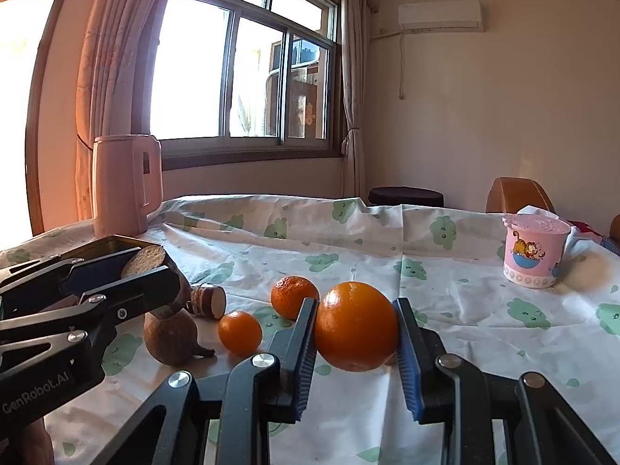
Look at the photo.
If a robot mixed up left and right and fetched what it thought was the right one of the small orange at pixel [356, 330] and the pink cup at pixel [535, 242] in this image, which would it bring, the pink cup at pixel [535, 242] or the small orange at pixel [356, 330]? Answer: the small orange
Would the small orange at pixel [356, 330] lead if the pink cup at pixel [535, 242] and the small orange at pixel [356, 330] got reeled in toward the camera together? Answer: yes
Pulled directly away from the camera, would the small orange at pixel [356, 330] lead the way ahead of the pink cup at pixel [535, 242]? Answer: no
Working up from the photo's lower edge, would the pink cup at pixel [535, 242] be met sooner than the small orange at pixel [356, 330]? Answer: no
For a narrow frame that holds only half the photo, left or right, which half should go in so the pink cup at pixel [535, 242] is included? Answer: right
